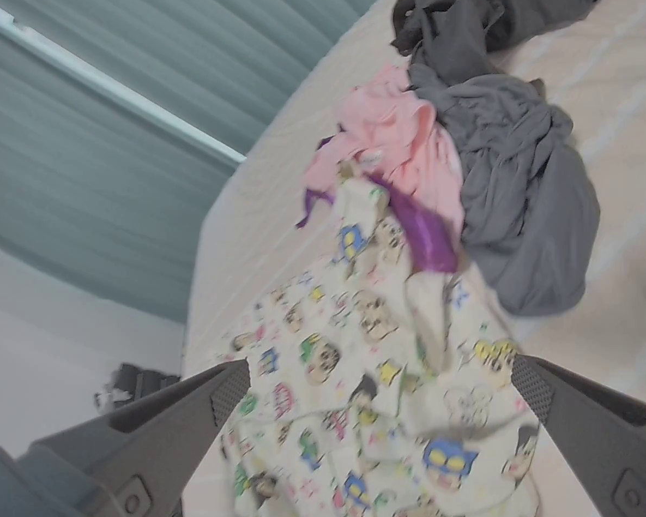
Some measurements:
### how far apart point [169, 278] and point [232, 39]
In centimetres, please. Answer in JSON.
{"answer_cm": 168.8}

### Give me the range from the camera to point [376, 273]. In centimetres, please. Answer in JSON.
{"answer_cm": 27.9}

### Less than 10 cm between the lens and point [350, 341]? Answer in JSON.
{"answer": false}

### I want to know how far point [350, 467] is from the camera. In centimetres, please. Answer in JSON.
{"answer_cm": 26.3}

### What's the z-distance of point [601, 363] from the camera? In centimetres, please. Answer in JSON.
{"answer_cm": 13.0}

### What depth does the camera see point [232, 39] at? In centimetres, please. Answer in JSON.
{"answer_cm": 110.5}

